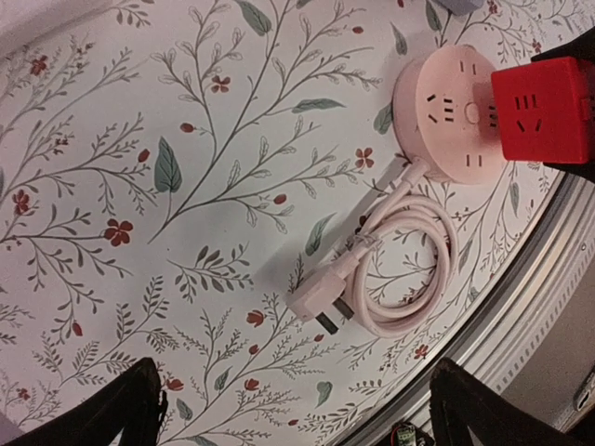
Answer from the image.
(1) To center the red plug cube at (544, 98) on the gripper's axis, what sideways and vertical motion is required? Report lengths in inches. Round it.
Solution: It's 5 in to the right and 4 in up.
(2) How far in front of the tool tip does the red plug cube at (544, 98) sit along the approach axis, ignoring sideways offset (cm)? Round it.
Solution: Roughly 9 cm ahead of the tips.
